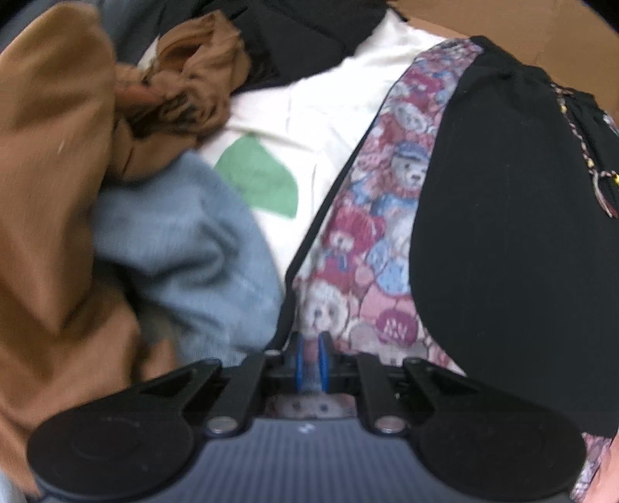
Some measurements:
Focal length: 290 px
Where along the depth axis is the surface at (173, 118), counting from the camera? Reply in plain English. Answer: Roughly 17.8 centimeters from the viewpoint.
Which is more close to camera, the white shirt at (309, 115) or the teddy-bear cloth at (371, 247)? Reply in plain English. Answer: That would be the teddy-bear cloth.
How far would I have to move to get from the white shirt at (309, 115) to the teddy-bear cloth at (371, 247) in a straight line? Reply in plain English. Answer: About 12.6 centimeters.
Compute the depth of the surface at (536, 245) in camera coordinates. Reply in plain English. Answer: Roughly 16.9 centimeters from the viewpoint.
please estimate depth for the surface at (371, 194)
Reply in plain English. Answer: 19.0 centimeters.
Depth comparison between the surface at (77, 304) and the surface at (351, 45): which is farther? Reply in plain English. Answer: the surface at (351, 45)
